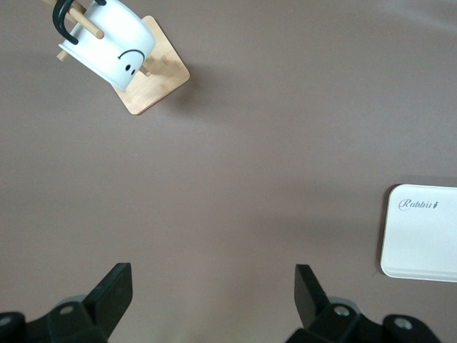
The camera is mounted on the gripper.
whats the distance gripper tips -> the cup
roughly 30.9 cm

